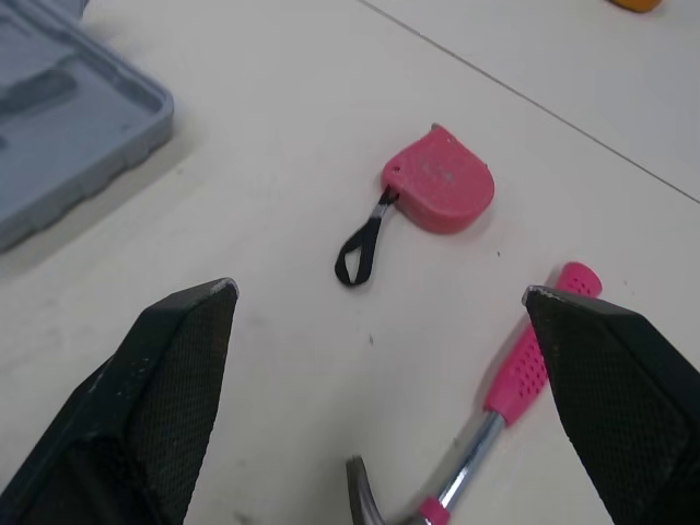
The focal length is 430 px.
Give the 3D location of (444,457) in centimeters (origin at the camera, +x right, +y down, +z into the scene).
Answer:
(4.0, 8.2, 18.2)

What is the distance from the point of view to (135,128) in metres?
0.20

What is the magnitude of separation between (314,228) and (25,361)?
136 mm

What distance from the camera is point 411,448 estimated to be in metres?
0.18

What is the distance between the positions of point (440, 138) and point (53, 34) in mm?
222

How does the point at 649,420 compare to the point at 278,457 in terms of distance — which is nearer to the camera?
the point at 649,420

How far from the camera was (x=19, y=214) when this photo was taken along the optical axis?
0.18 metres

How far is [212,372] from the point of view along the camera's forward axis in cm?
8.5

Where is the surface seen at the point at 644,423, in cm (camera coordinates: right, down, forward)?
(4.4, 2.4, 6.3)

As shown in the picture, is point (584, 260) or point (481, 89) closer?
point (584, 260)

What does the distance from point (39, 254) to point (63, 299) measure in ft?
0.09

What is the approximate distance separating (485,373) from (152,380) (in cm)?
17.4

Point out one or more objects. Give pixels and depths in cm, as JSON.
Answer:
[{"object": "hammer", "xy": [514, 404], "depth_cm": 18.6}]

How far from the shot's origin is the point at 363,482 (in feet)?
0.52

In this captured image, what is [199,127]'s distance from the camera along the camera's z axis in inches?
9.31

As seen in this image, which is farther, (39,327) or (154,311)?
(39,327)

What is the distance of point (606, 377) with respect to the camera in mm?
72

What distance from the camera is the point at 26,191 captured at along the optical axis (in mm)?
193
